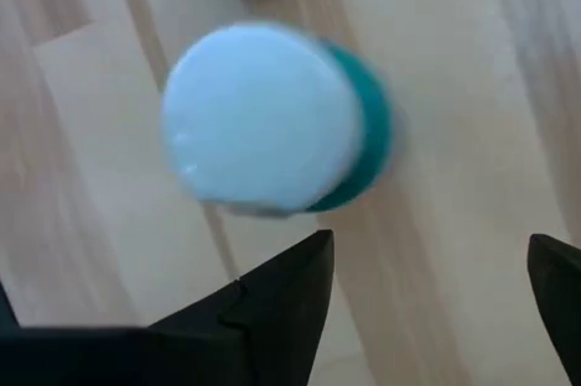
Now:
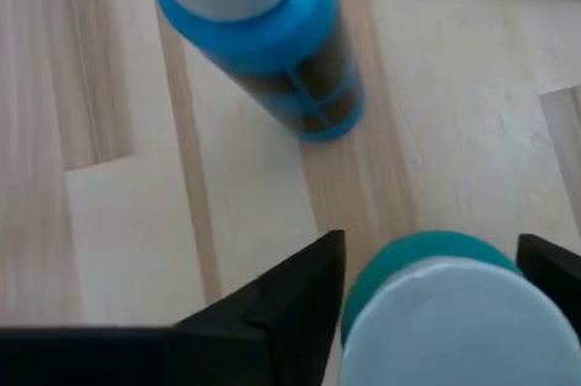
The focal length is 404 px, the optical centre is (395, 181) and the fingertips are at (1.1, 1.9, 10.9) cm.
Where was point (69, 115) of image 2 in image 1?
out of view
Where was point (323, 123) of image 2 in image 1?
out of view
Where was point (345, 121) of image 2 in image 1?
out of view
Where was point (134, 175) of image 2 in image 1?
[95, 45]
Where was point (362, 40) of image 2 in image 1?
out of view
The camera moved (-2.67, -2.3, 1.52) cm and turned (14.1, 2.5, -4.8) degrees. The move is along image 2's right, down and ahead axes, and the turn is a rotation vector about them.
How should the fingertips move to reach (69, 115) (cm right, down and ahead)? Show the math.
Match in image 1: out of view, so can't triangulate
Depth by eye ≈ 15.3 cm
Right of the camera ≈ -12.5 cm
Down from the camera ≈ -2.5 cm
Offset = (right, down, depth) - fingertips = (-12.5, -2.5, 15.3) - (1.1, 1.9, 10.9) = (-13.6, -4.4, 4.4) cm
Between the fingers? no
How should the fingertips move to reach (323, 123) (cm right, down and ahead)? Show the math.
Match in image 1: out of view, so can't triangulate
Depth by eye ≈ 12.3 cm
Right of the camera = (x - centre x) * depth / focal length = (323 - 395) * 12.3 / 404 = -2.2 cm
Down from the camera = (y - centre y) * depth / focal length = (123 - 181) * 12.3 / 404 = -1.8 cm
Offset = (right, down, depth) - fingertips = (-2.2, -1.8, 12.3) - (1.1, 1.9, 10.9) = (-3.3, -3.7, 1.4) cm
Between the fingers? no
